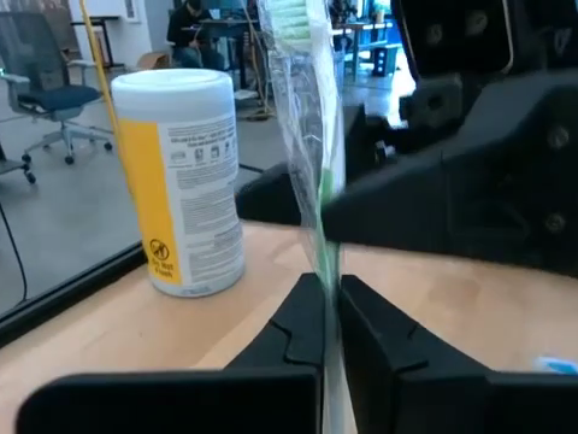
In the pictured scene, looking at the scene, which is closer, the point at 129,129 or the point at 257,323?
the point at 129,129

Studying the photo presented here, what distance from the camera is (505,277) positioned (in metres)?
0.433

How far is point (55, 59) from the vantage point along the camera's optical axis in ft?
10.159

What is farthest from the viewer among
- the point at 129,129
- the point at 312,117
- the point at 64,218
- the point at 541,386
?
the point at 64,218

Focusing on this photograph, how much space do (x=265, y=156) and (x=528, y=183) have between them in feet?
10.469

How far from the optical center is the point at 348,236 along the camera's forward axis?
3.89 inches

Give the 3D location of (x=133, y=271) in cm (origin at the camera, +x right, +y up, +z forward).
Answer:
(-17.9, -6.3, 44.9)

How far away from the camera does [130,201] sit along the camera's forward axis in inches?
99.64

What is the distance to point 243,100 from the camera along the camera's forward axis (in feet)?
14.669

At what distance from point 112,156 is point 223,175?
10.789ft

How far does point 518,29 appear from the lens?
0.477ft

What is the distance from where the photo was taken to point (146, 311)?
1.283ft

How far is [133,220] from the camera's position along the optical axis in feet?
7.602

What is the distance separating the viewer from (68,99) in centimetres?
307.6

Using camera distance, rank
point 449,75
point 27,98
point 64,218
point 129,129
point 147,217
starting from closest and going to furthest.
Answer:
1. point 449,75
2. point 129,129
3. point 147,217
4. point 64,218
5. point 27,98

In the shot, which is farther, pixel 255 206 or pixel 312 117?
pixel 255 206

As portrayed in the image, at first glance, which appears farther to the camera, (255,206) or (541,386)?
(255,206)

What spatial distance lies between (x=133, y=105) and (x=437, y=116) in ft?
0.824

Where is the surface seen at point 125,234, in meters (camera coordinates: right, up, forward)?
(-0.908, -0.098, 2.179)

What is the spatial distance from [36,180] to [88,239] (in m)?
1.114

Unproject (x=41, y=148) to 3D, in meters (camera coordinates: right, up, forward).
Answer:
(-2.167, 0.595, 3.425)

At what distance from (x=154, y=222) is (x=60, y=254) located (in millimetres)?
1933

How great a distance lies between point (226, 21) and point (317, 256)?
15.376ft
